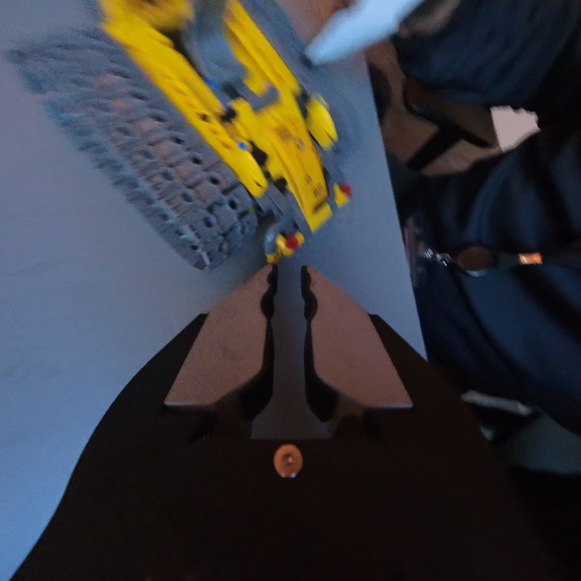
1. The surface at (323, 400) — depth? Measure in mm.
about 71 millimeters
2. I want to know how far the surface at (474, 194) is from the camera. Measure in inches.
about 11.2 inches
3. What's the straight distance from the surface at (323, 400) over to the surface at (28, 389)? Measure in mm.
about 135 millimeters
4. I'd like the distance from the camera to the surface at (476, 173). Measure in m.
about 0.303 meters
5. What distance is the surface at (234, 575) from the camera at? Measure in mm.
about 37 millimeters
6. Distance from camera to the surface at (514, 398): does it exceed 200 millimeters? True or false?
true
